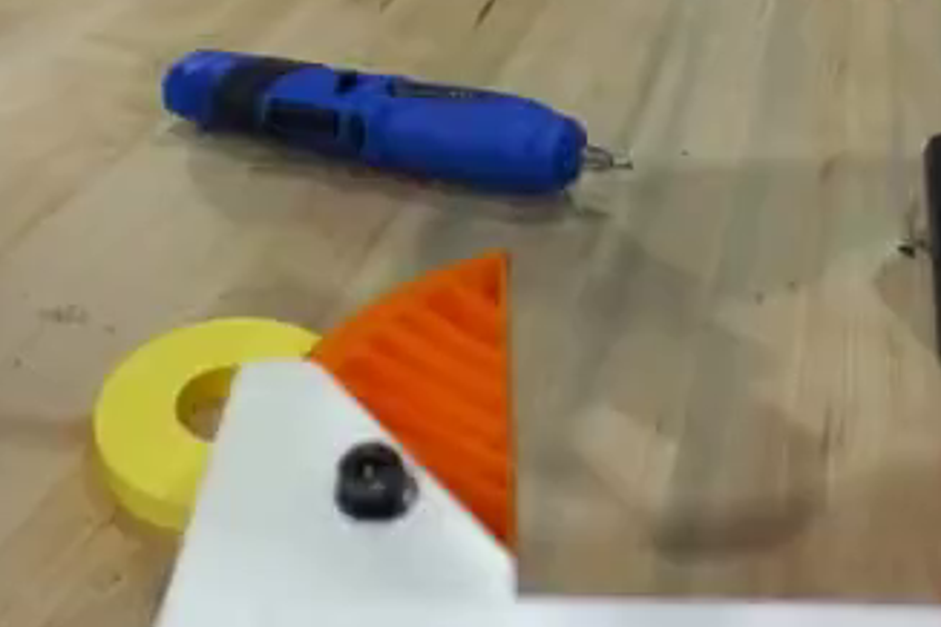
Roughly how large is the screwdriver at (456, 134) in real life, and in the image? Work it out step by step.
Physical size ≈ 22.9 cm
Edges: (164, 78), (622, 166)
Size in pixels = √((622 − 164)² + (166 − 78)²) = 466 px
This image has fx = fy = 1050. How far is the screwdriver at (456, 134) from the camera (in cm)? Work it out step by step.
Distance from the camera = focal length × physical size / size in pixels = 1050 × 22.9 / 466 = 51.6 cm
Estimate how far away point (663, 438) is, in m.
0.384
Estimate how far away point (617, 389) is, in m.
0.403
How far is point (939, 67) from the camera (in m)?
0.669
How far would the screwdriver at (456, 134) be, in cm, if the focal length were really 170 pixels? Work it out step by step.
Distance from the camera = focal length × physical size / size in pixels = 170 × 22.9 / 466 = 8.4 cm
